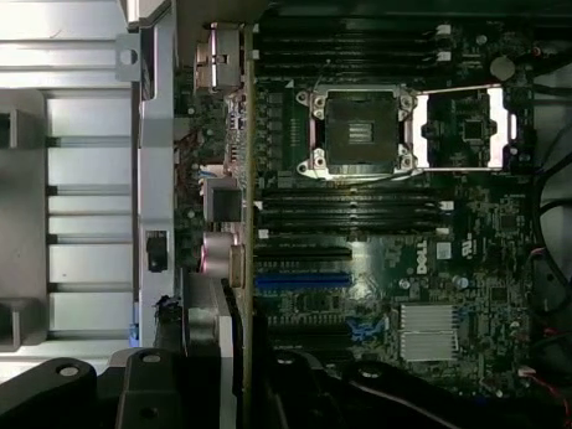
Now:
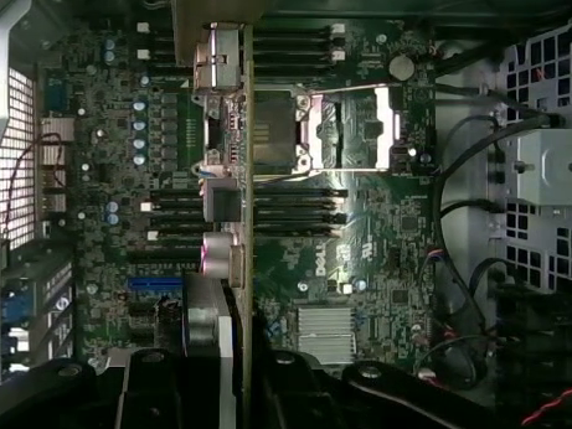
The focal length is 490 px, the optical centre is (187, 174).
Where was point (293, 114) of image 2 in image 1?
[396, 114]
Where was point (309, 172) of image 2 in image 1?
[412, 172]
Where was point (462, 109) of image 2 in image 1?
[557, 109]
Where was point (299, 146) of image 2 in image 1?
[402, 146]
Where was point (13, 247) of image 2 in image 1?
hidden
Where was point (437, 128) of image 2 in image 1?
[537, 127]
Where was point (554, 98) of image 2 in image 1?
out of view
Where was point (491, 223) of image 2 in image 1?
out of view
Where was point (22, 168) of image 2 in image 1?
hidden
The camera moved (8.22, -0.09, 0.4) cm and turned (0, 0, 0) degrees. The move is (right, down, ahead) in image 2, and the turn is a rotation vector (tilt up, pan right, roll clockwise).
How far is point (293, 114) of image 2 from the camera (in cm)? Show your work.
Same point in image 1: (396, 114)
Lens distortion: small
Without the rotation = (396, 114) rotated by (0, 0, 0) degrees = (396, 114)
Parallax in x = 396 − 293 = 103 px
Pixels from centre = 396 − 187 = 209 px
Depth = (focal length × move right − pixels from centre × move ahead) / parallax = (490 × 8.22 − 209 × 0.4) / 103 = (4027.8 − 83.6) / 103 = 3944.2 / 103 = 38.3 cm
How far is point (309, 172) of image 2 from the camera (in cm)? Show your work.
Same point in image 1: (412, 172)
Lens distortion: small
Without the rotation = (412, 172) rotated by (0, 0, 0) degrees = (412, 172)
Parallax in x = 412 − 309 = 103 px
Pixels from centre = 412 − 187 = 225 px
Depth = (focal length × move right − pixels from centre × move ahead) / parallax = (490 × 8.22 − 225 × 0.4) / 103 = (4027.8 − 90) / 103 = 3937.8 / 103 = 38.2 cm
